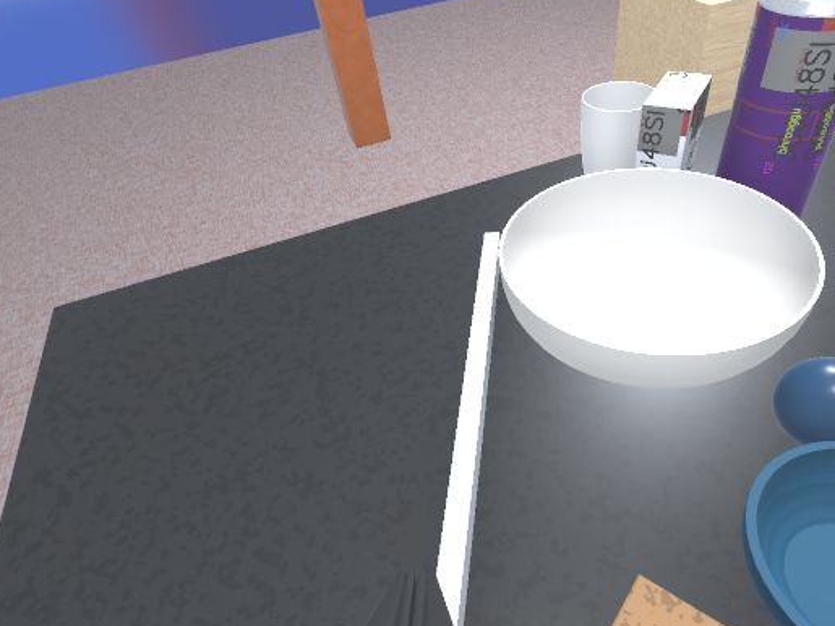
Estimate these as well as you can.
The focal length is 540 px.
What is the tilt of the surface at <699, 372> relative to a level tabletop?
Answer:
approximately 81 deg
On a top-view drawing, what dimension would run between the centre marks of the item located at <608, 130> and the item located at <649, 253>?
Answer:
approximately 0.147 meters
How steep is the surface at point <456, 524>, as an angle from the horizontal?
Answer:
approximately 0 deg
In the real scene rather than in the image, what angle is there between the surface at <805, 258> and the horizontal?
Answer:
approximately 85 deg
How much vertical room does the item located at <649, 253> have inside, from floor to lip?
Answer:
approximately 0.047 meters
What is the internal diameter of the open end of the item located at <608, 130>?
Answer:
approximately 0.047 meters
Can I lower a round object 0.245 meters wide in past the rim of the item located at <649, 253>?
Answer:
no
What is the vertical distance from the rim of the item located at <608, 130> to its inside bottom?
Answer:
approximately 0.061 meters
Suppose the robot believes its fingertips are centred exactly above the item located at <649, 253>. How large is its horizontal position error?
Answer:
approximately 0.204 meters
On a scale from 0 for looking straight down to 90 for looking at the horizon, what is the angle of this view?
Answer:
approximately 49 deg
